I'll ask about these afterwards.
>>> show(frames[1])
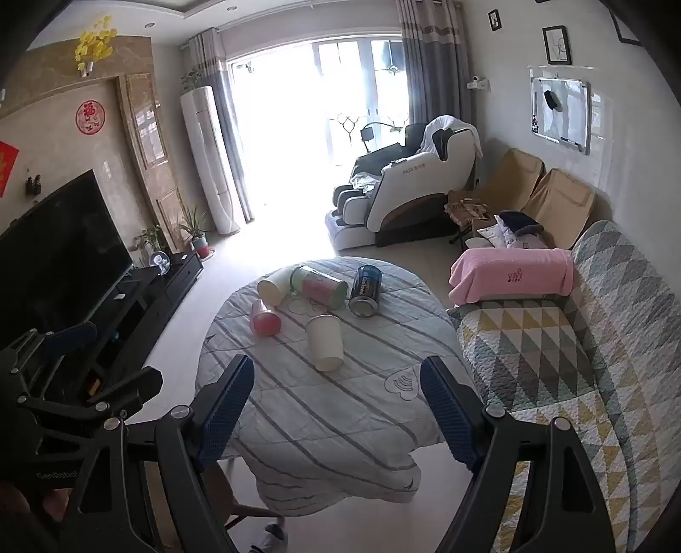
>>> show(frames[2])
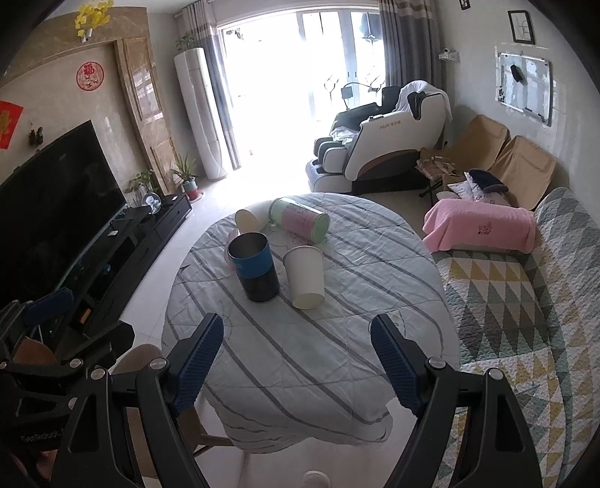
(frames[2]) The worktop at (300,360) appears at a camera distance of 31 cm.
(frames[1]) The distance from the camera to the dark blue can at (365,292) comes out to 55 cm.
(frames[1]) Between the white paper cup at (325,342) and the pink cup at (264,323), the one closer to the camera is the white paper cup.
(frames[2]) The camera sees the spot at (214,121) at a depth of 222 cm.
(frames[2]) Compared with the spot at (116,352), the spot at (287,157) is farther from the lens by 276 cm.
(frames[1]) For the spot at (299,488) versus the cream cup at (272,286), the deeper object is the cream cup at (272,286).
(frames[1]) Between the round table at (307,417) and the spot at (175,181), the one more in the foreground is the round table at (307,417).
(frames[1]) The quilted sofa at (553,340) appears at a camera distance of 78 cm.
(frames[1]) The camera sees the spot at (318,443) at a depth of 36 cm.
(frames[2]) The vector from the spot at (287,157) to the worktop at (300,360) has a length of 293 cm.
